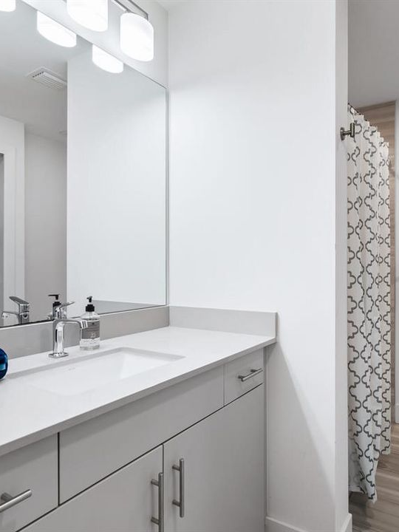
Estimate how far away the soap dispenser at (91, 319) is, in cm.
141.9
